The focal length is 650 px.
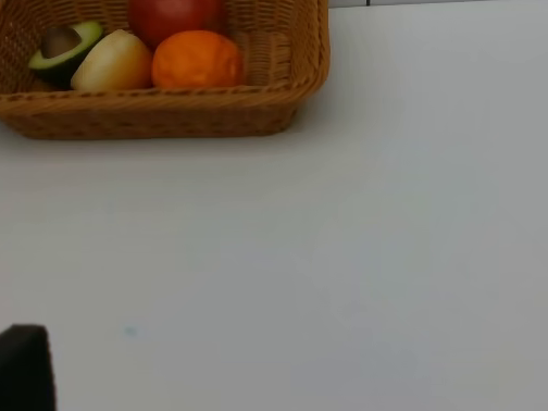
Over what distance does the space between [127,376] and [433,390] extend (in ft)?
0.588

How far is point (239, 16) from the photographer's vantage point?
622 millimetres

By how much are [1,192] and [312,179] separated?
0.239 metres

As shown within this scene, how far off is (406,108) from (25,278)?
0.323 m

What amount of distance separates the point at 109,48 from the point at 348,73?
208mm

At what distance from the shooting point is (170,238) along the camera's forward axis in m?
0.469

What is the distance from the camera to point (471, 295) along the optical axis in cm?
41.8

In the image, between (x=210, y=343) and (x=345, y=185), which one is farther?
(x=345, y=185)

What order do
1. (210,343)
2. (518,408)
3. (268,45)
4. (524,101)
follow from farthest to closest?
(268,45) > (524,101) > (210,343) > (518,408)

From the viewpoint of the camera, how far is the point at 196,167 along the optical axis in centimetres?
51.6

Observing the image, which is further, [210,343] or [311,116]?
[311,116]

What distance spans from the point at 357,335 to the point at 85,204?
229 millimetres

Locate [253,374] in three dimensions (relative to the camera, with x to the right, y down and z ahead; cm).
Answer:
(-1.2, 10.0, 39.2)

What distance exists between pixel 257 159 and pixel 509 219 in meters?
0.194

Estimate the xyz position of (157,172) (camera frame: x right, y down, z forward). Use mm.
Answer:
(-92, -26, 516)

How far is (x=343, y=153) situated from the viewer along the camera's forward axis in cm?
51.5

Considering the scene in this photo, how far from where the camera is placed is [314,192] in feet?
1.602

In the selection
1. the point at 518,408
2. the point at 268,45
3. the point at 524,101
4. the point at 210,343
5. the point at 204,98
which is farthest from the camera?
the point at 268,45

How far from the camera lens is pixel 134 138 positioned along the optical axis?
53.7 centimetres

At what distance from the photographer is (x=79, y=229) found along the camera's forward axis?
1.576 ft

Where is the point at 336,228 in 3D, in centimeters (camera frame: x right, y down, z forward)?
(4.4, 1.7, 46.3)

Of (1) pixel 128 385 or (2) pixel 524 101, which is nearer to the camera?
(1) pixel 128 385

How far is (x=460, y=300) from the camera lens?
1.364ft
